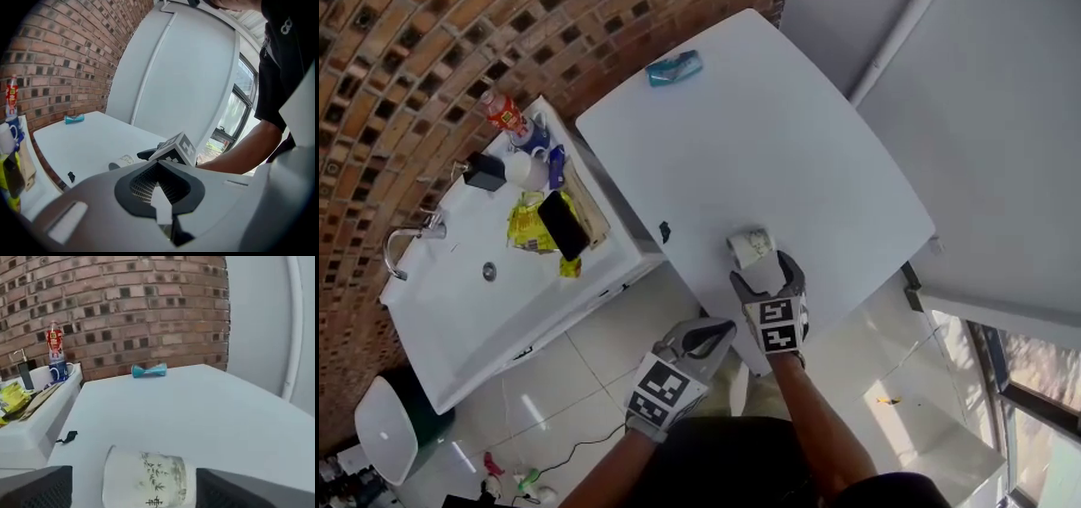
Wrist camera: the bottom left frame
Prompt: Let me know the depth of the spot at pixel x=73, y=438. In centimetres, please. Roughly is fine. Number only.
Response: 24

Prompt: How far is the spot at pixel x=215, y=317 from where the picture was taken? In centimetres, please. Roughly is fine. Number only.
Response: 75

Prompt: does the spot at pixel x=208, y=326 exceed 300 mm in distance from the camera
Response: Yes

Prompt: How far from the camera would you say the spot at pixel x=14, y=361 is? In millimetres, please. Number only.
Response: 504

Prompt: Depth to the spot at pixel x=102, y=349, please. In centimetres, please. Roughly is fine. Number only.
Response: 64

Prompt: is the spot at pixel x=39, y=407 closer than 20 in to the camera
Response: Yes

